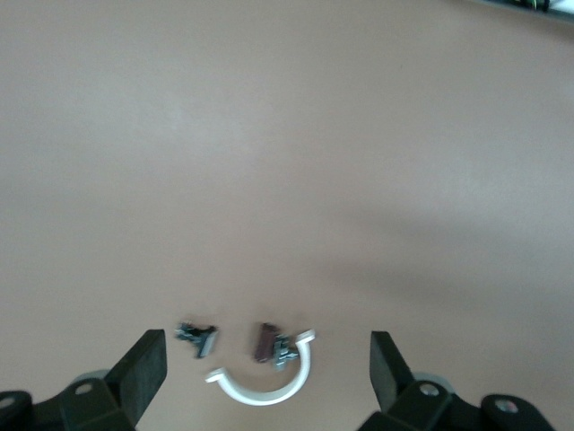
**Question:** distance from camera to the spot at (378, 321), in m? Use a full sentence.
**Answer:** Relative to the camera, the spot at (378, 321) sits at a depth of 0.600 m.

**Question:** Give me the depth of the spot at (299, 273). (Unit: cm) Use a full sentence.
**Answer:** The camera is separated from the spot at (299, 273) by 58.8 cm.

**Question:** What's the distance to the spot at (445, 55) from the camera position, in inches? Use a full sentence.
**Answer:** The spot at (445, 55) sits 21.0 in from the camera.

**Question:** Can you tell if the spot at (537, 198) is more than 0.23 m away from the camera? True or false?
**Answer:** True

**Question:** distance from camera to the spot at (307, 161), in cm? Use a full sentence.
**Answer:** The estimated depth of the spot at (307, 161) from the camera is 56.1 cm.

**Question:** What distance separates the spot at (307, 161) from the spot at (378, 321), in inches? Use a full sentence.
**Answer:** The segment joining the spot at (307, 161) and the spot at (378, 321) has a length of 11.8 in.

